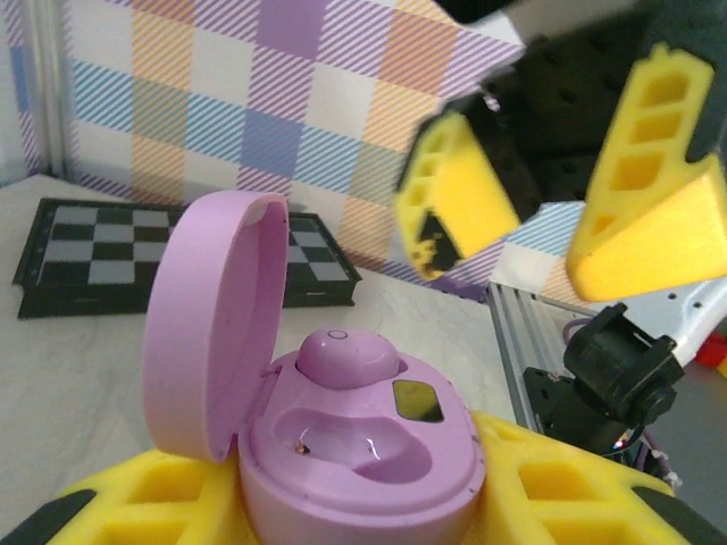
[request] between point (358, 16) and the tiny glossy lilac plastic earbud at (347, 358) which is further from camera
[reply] Point (358, 16).
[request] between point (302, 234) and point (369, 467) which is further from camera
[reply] Point (302, 234).
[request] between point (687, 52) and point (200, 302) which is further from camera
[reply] Point (687, 52).
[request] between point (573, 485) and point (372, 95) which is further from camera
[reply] Point (372, 95).
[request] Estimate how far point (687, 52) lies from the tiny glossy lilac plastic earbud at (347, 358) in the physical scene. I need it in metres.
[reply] Just about 0.113 metres.
